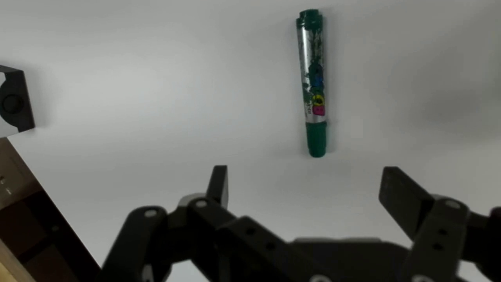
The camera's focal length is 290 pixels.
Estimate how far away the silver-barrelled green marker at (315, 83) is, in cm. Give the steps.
Real size ≈ 1.8 cm
Endpoints: (301, 83), (324, 83)
Size in the image = 324 - 301 = 23 px
Depth = focal length * real size / size in the image = 290 * 1.8 / 23 = 22.7 cm
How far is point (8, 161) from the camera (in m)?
1.295
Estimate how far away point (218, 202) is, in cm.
12.6
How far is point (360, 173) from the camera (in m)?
0.259
